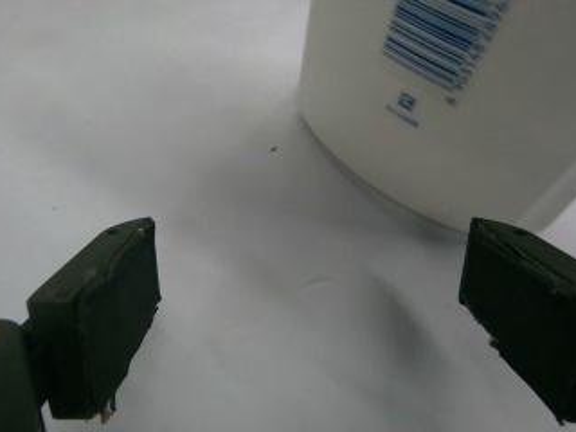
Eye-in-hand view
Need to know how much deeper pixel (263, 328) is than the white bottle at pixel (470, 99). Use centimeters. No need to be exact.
roughly 2 cm
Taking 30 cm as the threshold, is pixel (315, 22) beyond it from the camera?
no
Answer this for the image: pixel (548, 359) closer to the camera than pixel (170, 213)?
yes
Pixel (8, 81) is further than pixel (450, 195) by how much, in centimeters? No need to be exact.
roughly 4 cm
